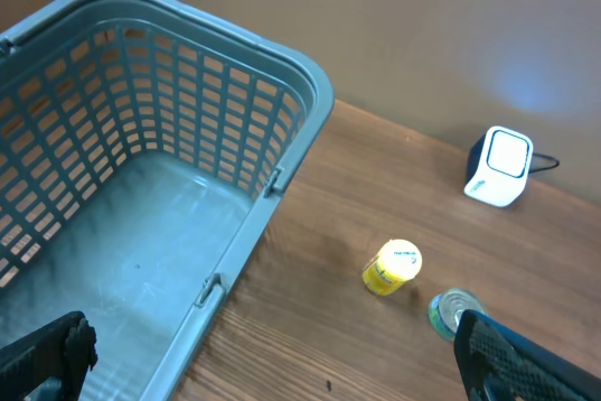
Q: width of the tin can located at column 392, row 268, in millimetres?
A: 51 millimetres
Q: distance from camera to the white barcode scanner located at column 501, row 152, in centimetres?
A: 66 centimetres
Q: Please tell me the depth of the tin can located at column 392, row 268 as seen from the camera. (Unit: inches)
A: 19 inches
